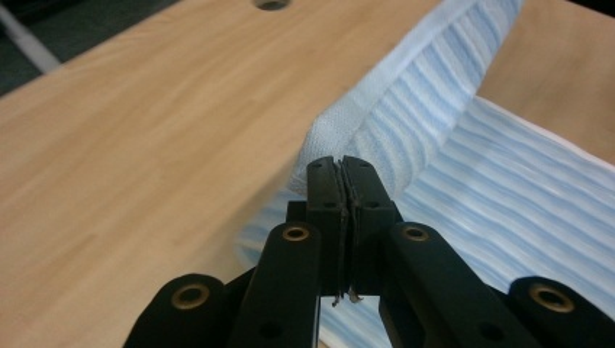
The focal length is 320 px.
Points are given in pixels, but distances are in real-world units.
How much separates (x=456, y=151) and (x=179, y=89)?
0.904ft

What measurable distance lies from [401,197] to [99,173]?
0.256 m

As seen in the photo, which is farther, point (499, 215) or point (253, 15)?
point (253, 15)

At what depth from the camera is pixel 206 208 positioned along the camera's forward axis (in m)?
0.253

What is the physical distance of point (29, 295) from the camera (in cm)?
21.8

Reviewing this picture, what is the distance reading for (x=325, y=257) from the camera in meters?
0.082

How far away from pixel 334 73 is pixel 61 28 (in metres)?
1.569

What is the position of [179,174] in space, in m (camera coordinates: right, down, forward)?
(-0.110, 0.000, 0.268)

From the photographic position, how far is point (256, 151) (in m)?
0.281

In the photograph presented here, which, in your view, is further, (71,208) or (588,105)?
(588,105)

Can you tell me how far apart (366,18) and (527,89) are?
19.7 centimetres

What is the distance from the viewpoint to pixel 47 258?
9.09 inches

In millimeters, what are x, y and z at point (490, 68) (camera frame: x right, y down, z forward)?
(199, -115, 340)

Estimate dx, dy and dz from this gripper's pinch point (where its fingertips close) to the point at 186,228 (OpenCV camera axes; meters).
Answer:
(-0.104, 0.040, 0.132)

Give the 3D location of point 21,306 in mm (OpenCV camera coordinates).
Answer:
(-196, 91, 214)

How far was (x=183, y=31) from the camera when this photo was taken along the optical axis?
36.8 centimetres

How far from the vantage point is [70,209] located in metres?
0.251

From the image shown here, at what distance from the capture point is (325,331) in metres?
0.207

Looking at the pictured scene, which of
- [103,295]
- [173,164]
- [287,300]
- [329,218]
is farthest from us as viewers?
[173,164]

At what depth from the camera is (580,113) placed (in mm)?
308

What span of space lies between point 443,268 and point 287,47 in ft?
1.112

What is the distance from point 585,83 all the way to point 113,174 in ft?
1.553

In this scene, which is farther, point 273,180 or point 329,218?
point 273,180

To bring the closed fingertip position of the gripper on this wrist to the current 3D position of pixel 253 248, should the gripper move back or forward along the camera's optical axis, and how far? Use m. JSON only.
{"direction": "forward", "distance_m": 0.124}

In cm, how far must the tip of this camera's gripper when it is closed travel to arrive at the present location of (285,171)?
16.2

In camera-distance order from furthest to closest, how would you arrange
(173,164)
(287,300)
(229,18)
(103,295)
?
(229,18), (173,164), (103,295), (287,300)

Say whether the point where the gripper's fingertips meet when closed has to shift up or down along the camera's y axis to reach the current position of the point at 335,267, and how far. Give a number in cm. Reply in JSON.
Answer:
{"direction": "down", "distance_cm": 2.2}
